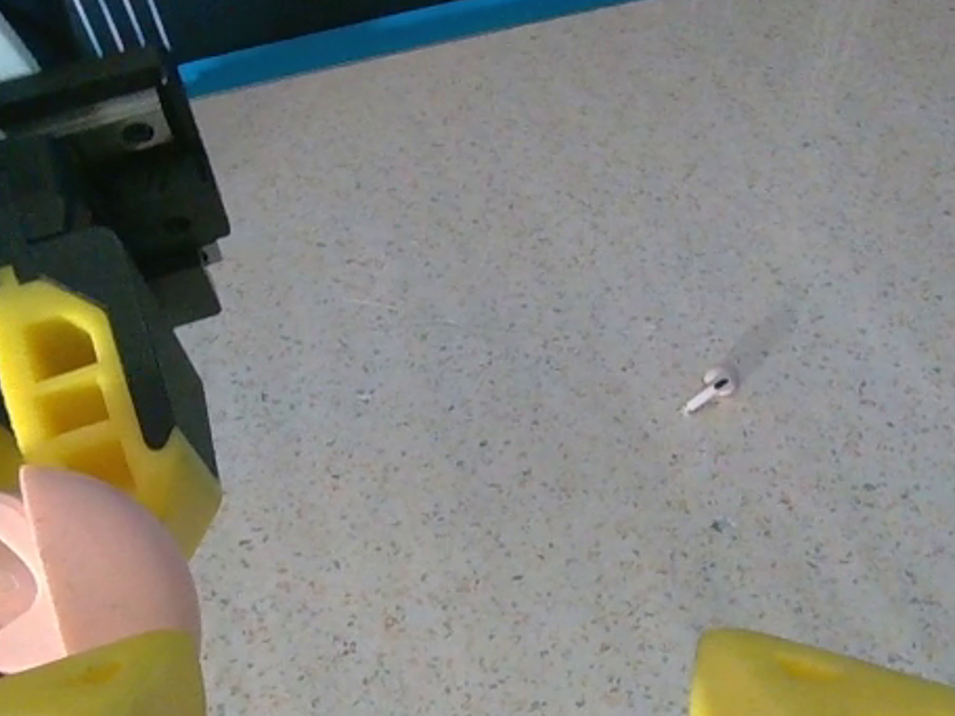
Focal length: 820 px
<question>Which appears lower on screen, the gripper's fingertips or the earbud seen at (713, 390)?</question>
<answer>the gripper's fingertips</answer>
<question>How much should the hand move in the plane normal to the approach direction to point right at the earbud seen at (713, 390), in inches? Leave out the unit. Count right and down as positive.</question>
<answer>5.3, 4.6</answer>
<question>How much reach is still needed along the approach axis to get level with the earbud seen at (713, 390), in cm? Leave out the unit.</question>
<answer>28.9</answer>
